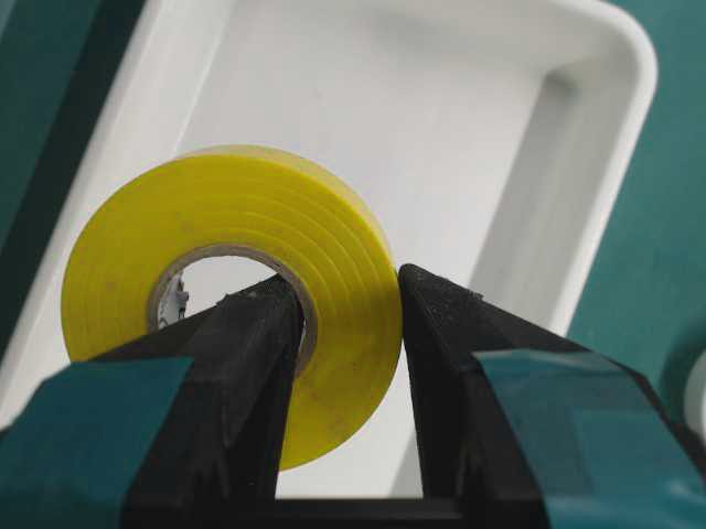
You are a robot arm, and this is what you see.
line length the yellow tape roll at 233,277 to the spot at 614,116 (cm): 18.9
